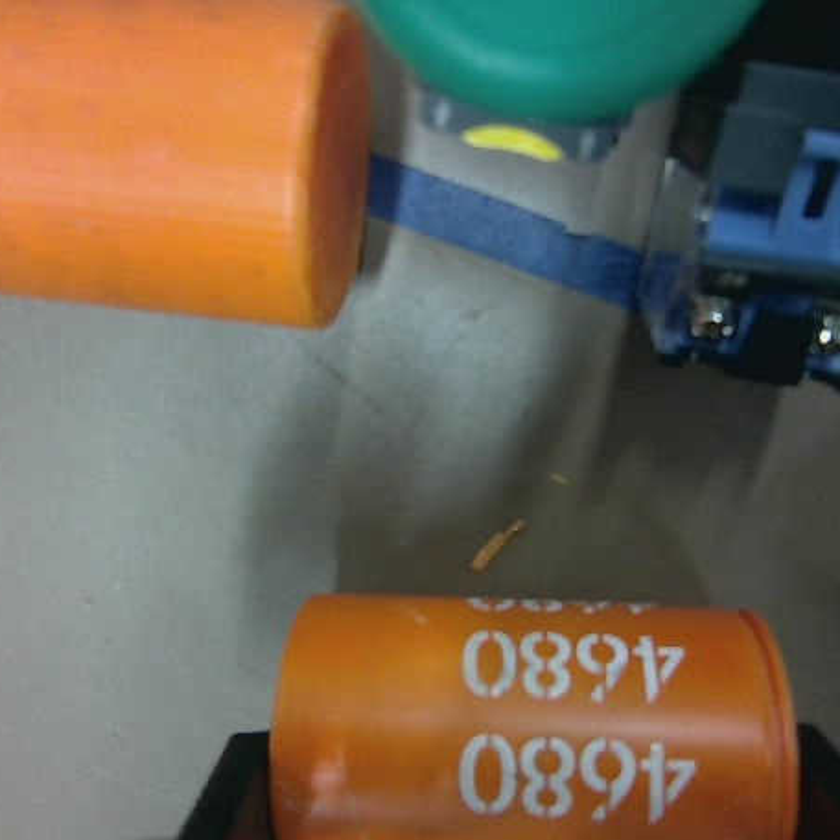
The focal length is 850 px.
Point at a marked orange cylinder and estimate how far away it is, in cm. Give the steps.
Location: (478, 737)
Edge pixels: (273, 732), (794, 750)
Span in pixels = sqrt((794 - 273)^2 + (750 - 732)^2) = 521 px
Actual span: about 7.2 cm
Distance from the camera = focal length * actual span / span in pixels = 850 * 7.2 / 521 = 11.7 cm
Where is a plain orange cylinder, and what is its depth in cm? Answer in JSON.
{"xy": [151, 155], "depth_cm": 10.6}
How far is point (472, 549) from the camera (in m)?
0.17
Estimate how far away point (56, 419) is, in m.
0.17
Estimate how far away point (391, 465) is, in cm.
16.2
